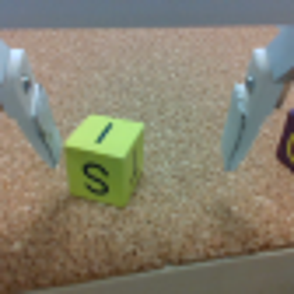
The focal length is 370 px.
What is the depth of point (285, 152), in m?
0.24
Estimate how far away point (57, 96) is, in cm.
30.5
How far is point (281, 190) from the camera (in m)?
0.22
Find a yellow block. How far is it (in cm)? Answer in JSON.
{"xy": [103, 159], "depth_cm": 18.8}
